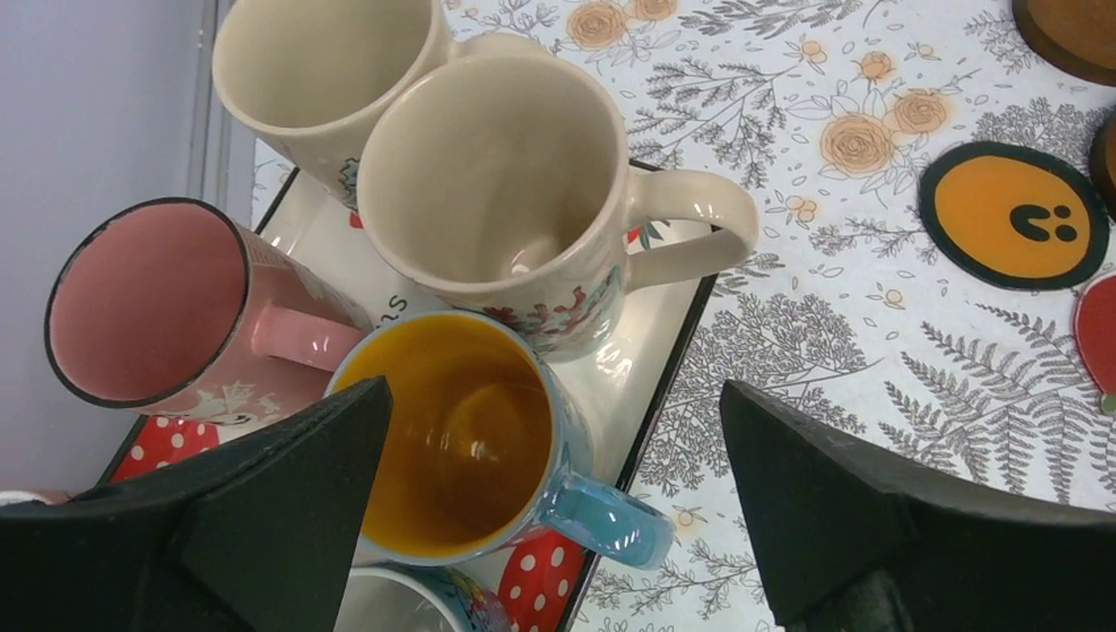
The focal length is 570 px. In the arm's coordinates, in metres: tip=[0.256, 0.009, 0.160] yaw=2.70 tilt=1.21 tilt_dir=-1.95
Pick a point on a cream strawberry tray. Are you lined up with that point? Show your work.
Cream strawberry tray: pixel (617, 381)
Where the gripper would land if lowered straight down: (574, 420)
Gap right in the image ≈ 0.010 m
Gap up in the image ≈ 0.038 m
Image right, in the arm's axes = (cos(yaw), sin(yaw)) = (cos(2.70), sin(2.70)) = (-0.904, 0.427)
Image up, in the arm's axes = (-sin(yaw), cos(yaw)) = (-0.427, -0.904)
Move = gap right · image right + gap up · image up = 0.010 · (-0.904, 0.427) + 0.038 · (-0.427, -0.904) = (-0.025, -0.030) m
New position = tip + move = (0.256, 0.009) + (-0.025, -0.030) = (0.231, -0.021) m
Distance to move = √((-0.025)² + (-0.030)²) = 0.039 m
Lined up (within 0.02 m)? 0.039 ≥ 0.02, so no
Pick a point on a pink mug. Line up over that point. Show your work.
Pink mug: pixel (203, 332)
Where the gripper would land if lowered straight down: (574, 420)
Gap right in the image ≈ -0.179 m
Gap up in the image ≈ 0.050 m
Image right, in the arm's axes = (cos(yaw), sin(yaw)) = (cos(2.70), sin(2.70)) = (-0.904, 0.427)
Image up, in the arm's axes = (-sin(yaw), cos(yaw)) = (-0.427, -0.904)
Move = gap right · image right + gap up · image up = -0.179 · (-0.904, 0.427) + 0.050 · (-0.427, -0.904) = (0.140, -0.122) m
New position = tip + move = (0.256, 0.009) + (0.140, -0.122) = (0.396, -0.113) m
Distance to move = √(0.140² + (-0.122)²) = 0.186 m
Lined up before the move (within 0.02 m)? 0.186 ≥ 0.02, so no
